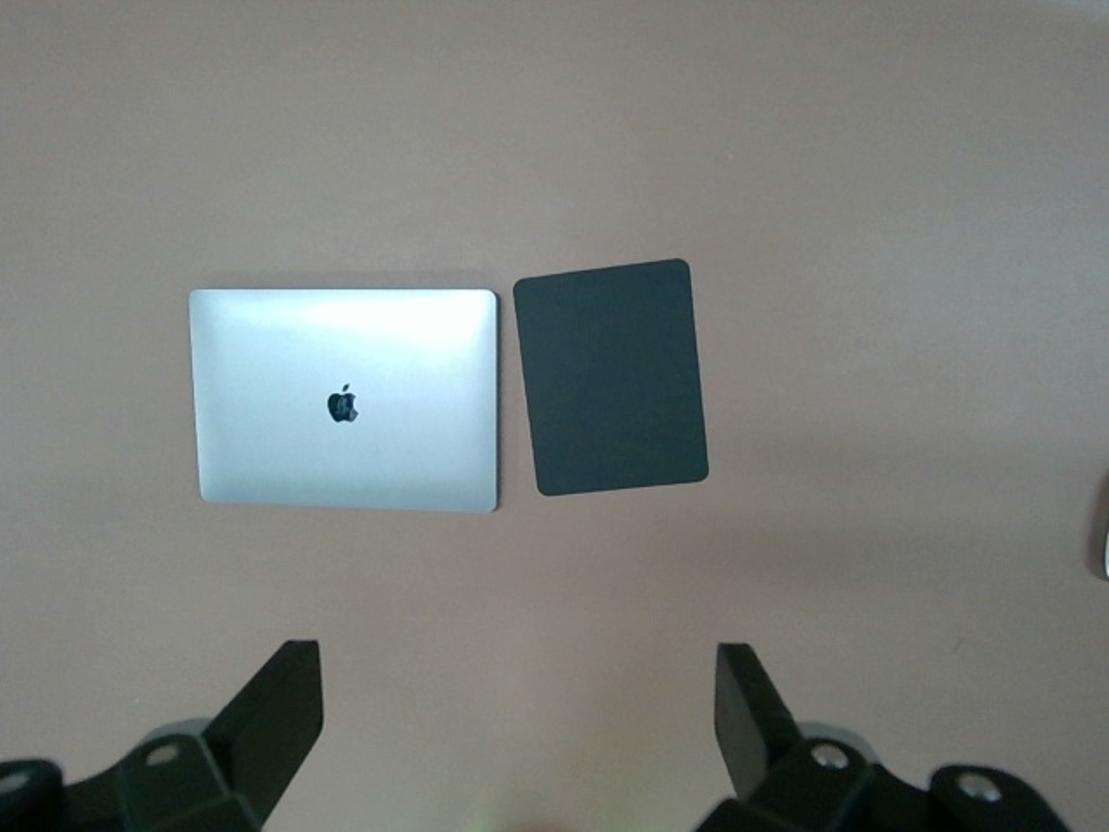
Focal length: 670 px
The estimate for the length of the laptop located at [343, 397] is 0.303 meters.
In reality, the laptop located at [343, 397] is 0.209 meters wide.
From where the picture was taken, the laptop located at [343, 397] is about 0.648 meters away.
